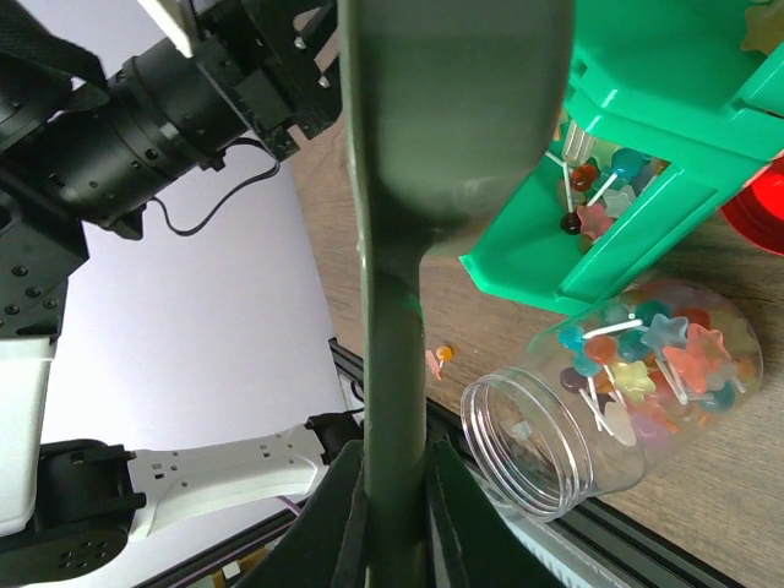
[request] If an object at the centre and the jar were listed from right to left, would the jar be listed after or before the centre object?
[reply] Before
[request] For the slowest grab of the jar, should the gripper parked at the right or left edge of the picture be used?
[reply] Left
